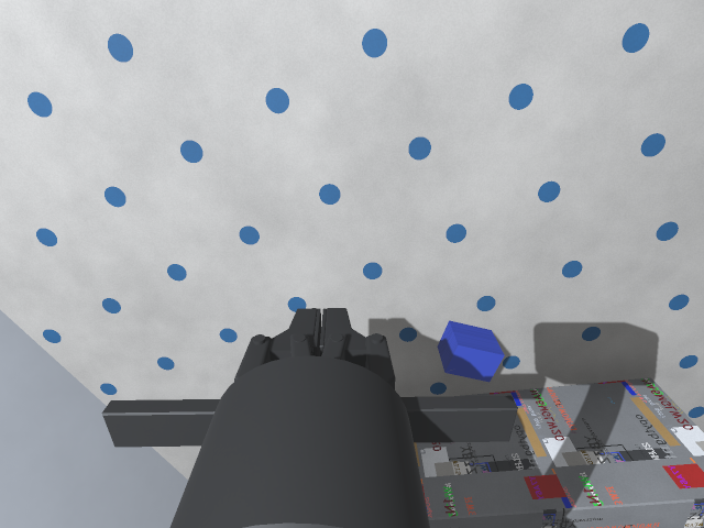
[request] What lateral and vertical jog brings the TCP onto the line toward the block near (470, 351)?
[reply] Right 8.3 cm / down 4.6 cm
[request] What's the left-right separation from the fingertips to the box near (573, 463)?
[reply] Right 13.9 cm
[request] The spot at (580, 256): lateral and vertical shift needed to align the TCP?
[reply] Right 14.8 cm / up 0.4 cm
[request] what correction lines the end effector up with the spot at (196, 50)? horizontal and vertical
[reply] Left 5.8 cm / up 11.0 cm
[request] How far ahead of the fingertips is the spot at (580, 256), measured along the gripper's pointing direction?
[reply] About 5.7 cm
